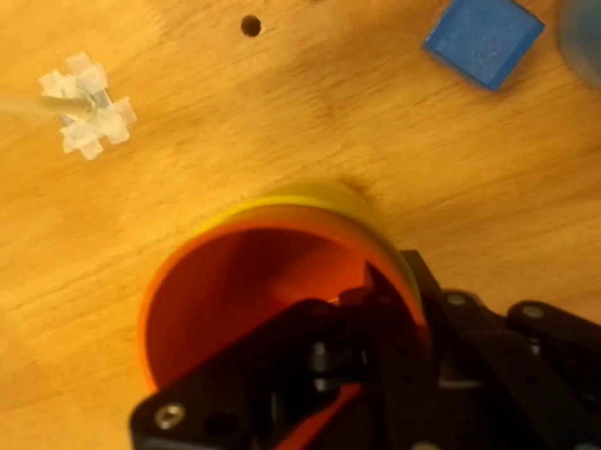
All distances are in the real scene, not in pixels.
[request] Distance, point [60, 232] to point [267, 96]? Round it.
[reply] About 15 cm.
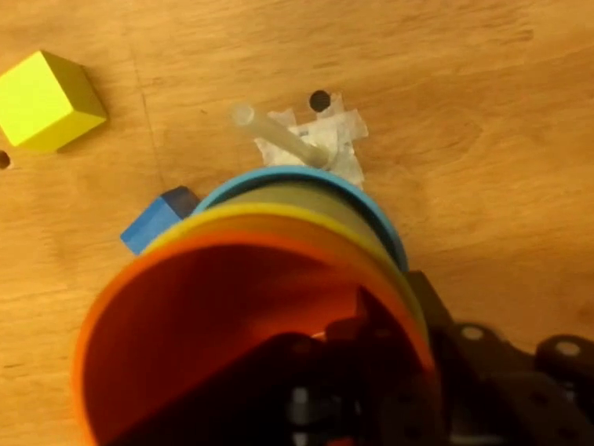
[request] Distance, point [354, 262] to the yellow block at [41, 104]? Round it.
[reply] About 17 cm.
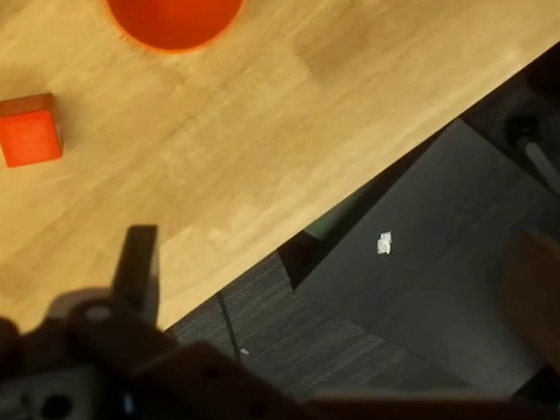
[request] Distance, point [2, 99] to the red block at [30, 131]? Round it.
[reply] About 4 cm.
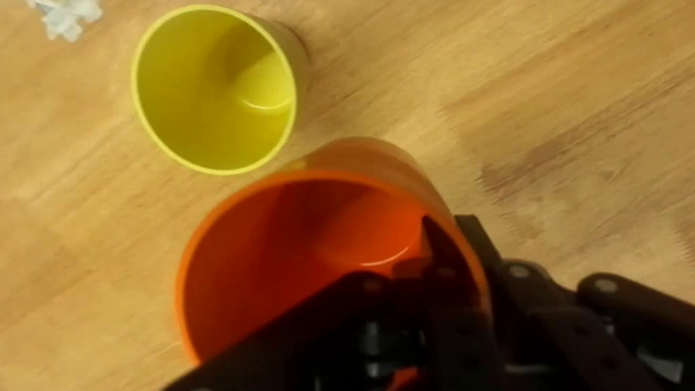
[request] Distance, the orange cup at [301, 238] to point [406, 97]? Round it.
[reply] About 14 cm.
